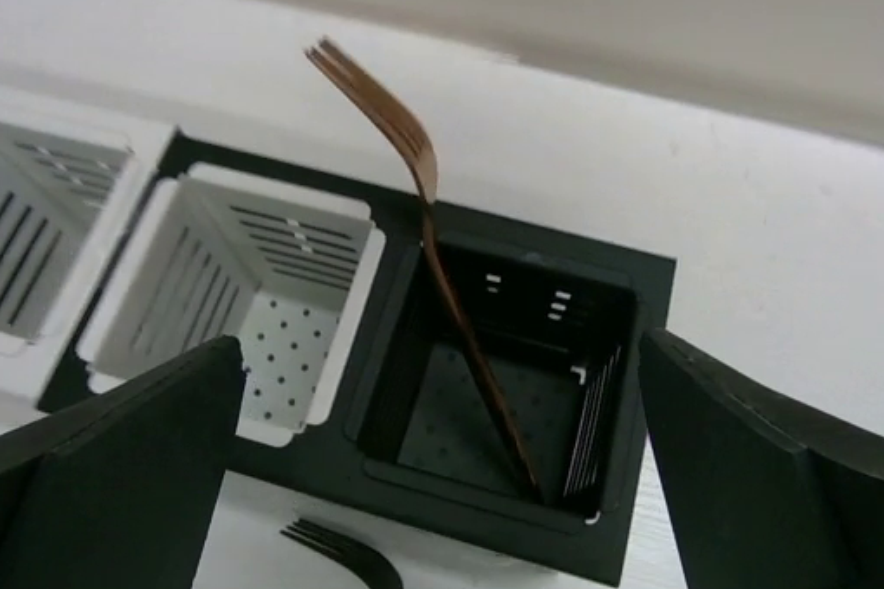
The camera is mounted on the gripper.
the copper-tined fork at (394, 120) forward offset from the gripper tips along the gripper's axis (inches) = 4.1
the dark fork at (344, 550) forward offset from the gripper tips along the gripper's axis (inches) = 0.8
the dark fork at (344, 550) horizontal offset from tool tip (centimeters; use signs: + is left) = 5.1
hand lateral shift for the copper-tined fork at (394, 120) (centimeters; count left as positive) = 1.8
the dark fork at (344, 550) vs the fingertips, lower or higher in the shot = lower
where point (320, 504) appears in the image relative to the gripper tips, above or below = below
